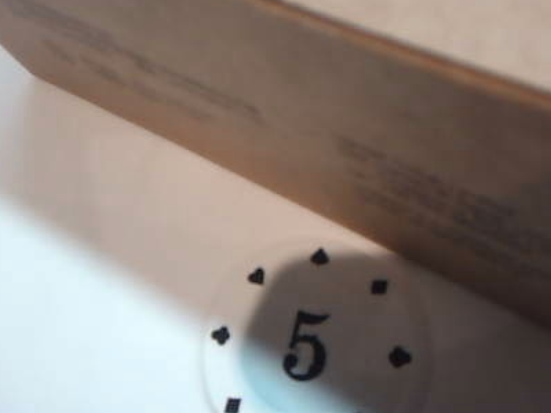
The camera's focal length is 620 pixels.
the spot at pixel [131, 350] z-depth (mm): 119
viewer distance to the spot at pixel [351, 171] (mm): 83
the spot at pixel [219, 328] camera range (mm): 115
depth at the spot at pixel [91, 270] (mm): 127
